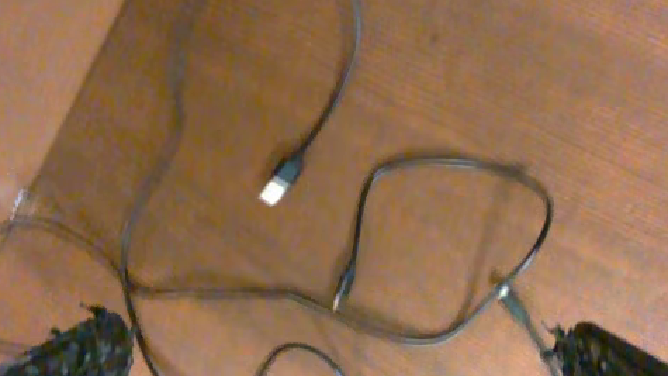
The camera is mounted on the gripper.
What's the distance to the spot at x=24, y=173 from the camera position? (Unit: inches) about 13.4 inches
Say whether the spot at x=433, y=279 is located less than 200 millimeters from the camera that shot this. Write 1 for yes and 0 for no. 0
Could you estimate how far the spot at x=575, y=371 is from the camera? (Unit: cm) about 9.4 centimeters
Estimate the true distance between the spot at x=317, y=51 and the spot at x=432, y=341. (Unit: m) about 0.204 meters
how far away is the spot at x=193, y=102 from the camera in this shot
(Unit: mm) about 325 millimeters
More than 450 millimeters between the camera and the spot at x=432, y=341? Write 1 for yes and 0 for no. 0
